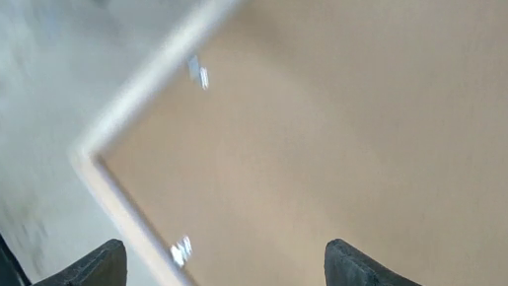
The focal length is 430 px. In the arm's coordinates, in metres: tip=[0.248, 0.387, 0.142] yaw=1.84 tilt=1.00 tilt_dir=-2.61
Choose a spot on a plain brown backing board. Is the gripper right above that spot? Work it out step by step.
Plain brown backing board: at (411, 123)
Going straight down, the gripper lands at: (299, 239)
Error right in the picture ~ 0.065 m
Error up in the picture ~ 0.066 m
Picture right, in the arm's axes = (cos(yaw), sin(yaw)) = (cos(1.84), sin(1.84)) = (-0.266, 0.964)
Picture up, in the arm's axes = (-sin(yaw), cos(yaw)) = (-0.964, -0.266)
Move = error right * picture right + error up * picture up = 0.065 * (-0.266, 0.964) + 0.066 * (-0.964, -0.266) = (-0.081, 0.045) m
Target = tip + move = (0.248, 0.387) + (-0.081, 0.045) = (0.167, 0.432) m
Distance to move = sqrt((-0.081)**2 + 0.045**2) = 0.093 m
Lined up (within 0.02 m)? 0.093 >= 0.02, so no
